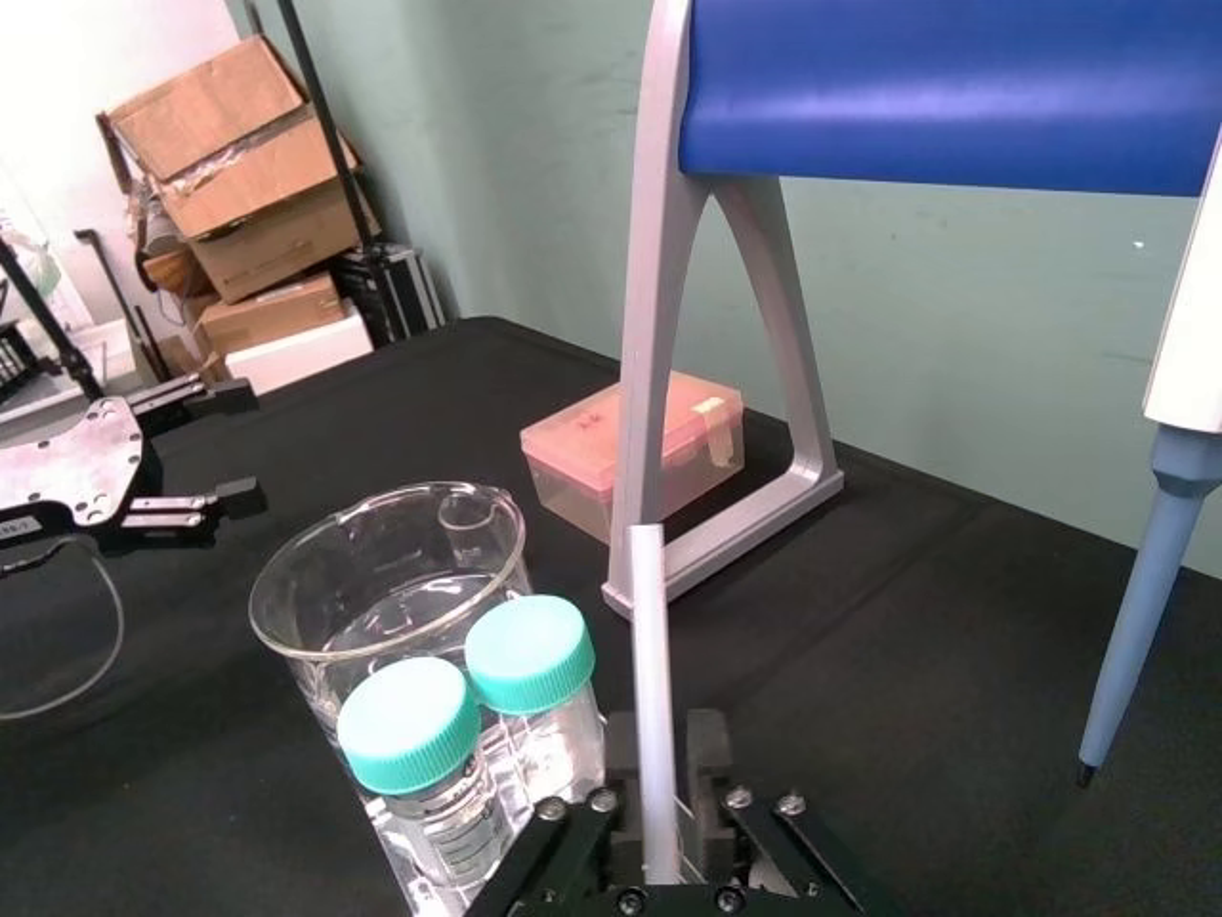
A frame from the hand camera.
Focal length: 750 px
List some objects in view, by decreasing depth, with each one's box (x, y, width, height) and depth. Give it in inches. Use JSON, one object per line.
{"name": "cardboard box", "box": [189, 178, 170, 126], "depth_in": 68.0}
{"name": "cardboard box", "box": [199, 273, 147, 82], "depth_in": 66.7}
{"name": "cardboard box", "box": [107, 36, 199, 145], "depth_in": 61.3}
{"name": "pink plastic box", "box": [521, 373, 224, 170], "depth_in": 17.1}
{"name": "clear glass beaker", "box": [250, 481, 281, 268], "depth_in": 11.6}
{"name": "blue and grey stand", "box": [603, 0, 619, 617], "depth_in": 10.7}
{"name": "bottle with teal cap", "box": [464, 594, 139, 208], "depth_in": 7.8}
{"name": "bottle with teal cap", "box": [338, 657, 174, 256], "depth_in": 7.2}

